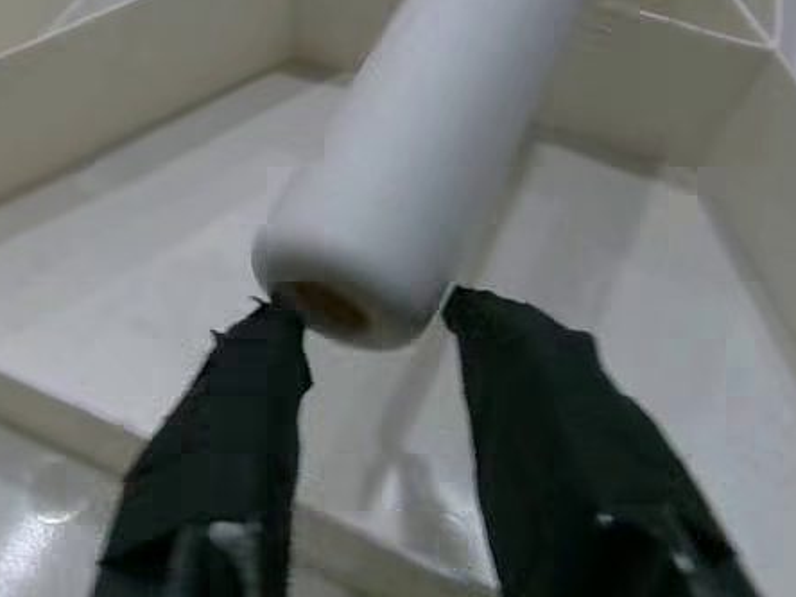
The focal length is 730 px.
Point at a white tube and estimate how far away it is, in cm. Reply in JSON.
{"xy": [363, 242], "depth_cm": 9.3}
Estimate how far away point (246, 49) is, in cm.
22.4
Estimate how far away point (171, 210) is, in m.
0.201
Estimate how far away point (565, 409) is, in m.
0.070
